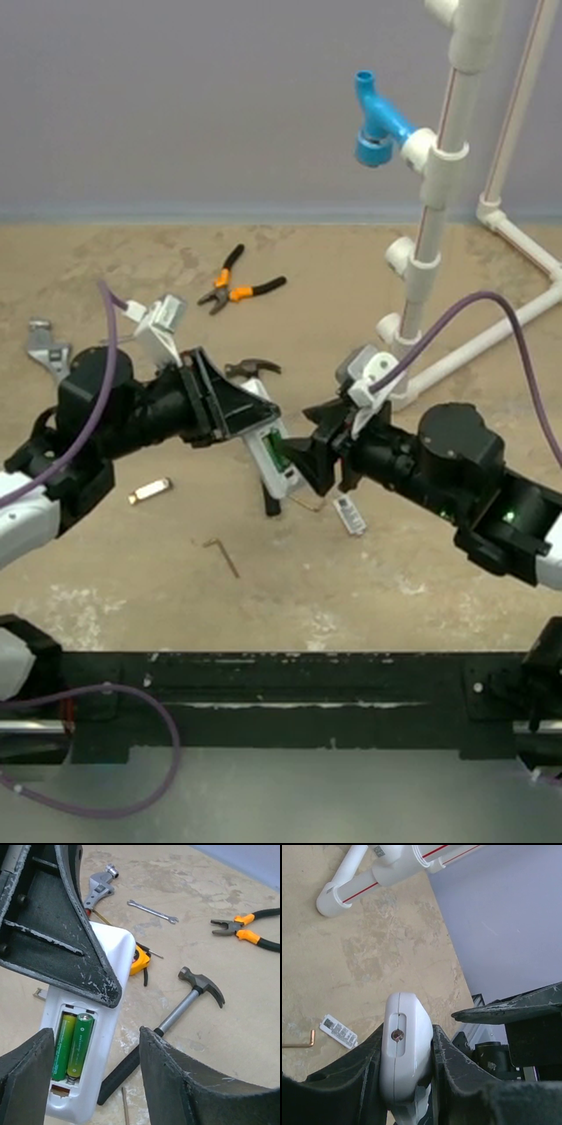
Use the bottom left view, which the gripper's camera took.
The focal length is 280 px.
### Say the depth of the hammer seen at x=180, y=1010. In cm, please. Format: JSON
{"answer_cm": 41}

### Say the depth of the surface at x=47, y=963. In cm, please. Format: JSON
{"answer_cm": 16}

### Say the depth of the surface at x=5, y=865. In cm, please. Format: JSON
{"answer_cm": 14}

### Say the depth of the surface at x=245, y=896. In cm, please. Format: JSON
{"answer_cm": 58}

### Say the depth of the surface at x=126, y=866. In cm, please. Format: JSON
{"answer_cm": 63}

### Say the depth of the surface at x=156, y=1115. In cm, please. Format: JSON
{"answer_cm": 10}

